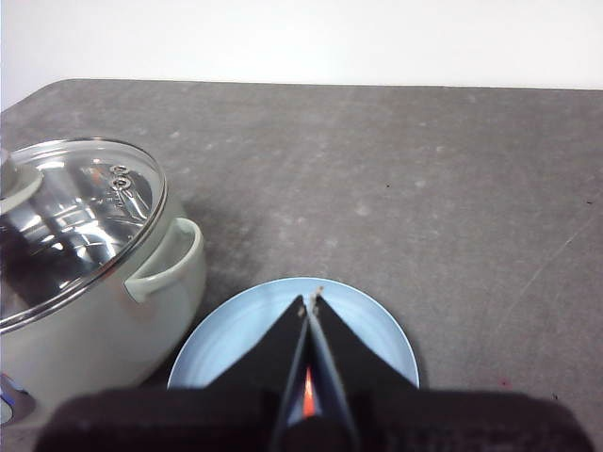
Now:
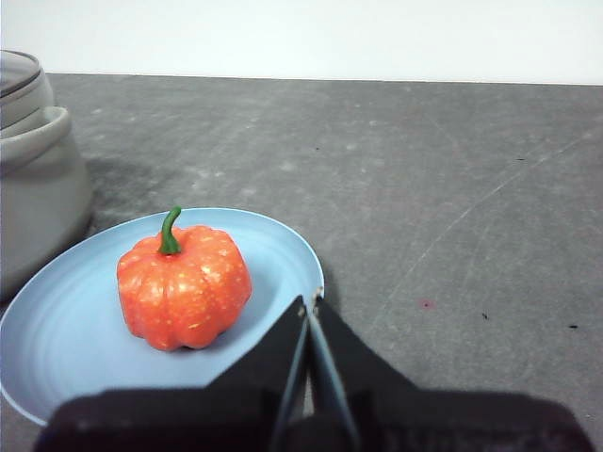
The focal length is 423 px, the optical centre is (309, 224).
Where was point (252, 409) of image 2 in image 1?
on the gripper
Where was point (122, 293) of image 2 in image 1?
hidden
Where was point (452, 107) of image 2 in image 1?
[520, 127]
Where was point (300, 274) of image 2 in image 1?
[392, 350]
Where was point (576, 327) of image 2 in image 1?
out of view
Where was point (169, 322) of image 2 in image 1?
hidden
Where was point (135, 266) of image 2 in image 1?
hidden
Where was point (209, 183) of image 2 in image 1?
[294, 231]
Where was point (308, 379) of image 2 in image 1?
on the gripper
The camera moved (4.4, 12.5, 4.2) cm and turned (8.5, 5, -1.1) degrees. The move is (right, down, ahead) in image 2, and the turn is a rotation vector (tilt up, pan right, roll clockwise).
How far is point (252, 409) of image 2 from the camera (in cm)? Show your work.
Match in image 1: it moves with the camera, so can't triangulate
Depth by eye ~ 5.4 cm
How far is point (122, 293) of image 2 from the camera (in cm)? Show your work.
Match in image 1: hidden, so can't triangulate
Depth by eye ~ 24.2 cm
